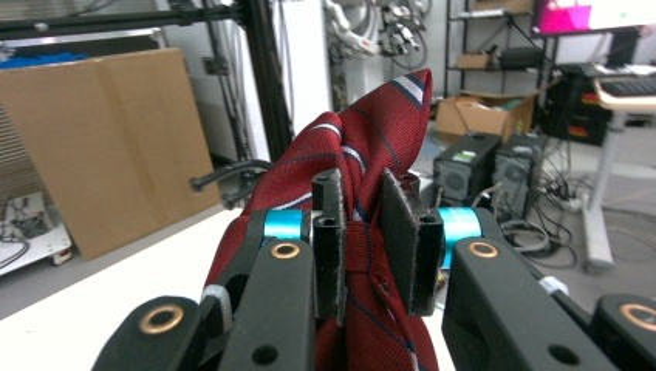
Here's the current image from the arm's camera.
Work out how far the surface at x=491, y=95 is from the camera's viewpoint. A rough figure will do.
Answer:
~257 centimeters.
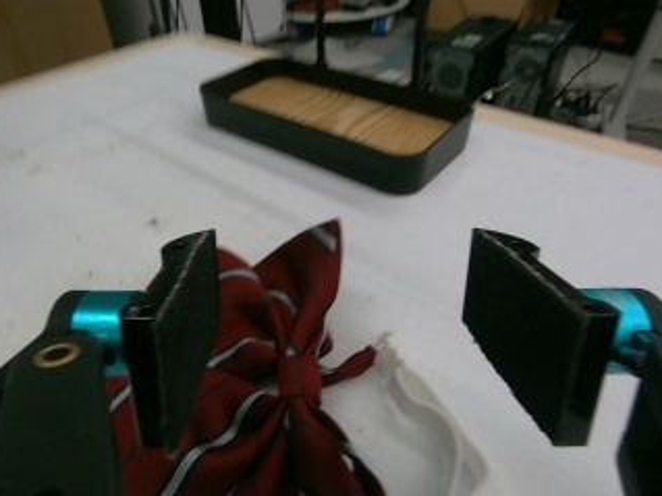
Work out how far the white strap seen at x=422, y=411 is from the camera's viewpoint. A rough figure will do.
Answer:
~17 centimeters.
